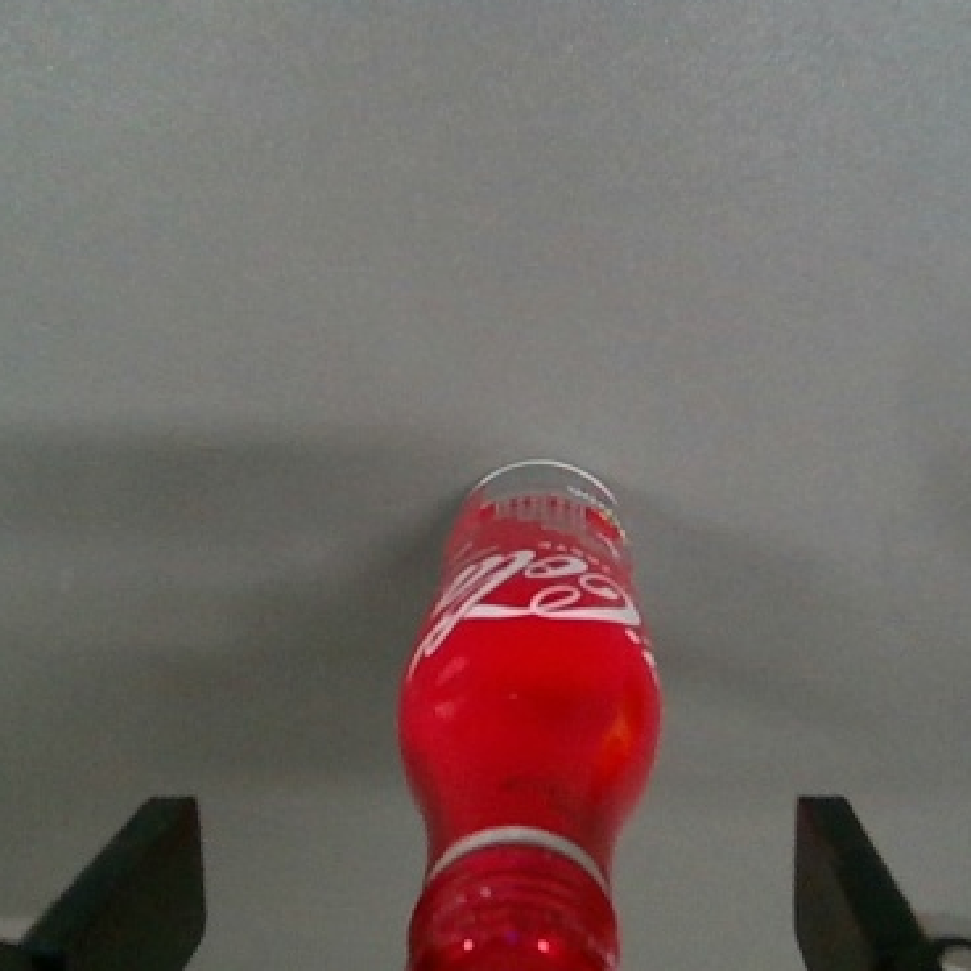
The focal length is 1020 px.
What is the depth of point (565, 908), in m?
0.12
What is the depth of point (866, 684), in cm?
31.8
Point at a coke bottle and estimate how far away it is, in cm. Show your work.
Position in the image: (531, 705)
Edge pixels: (407, 779), (647, 779)
Apparent size = 647 - 407 = 240 px
True size ≈ 4.1 cm
Depth = focal length · true size / apparent size = 1020 · 4.1 / 240 = 17.4 cm
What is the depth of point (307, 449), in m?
0.30
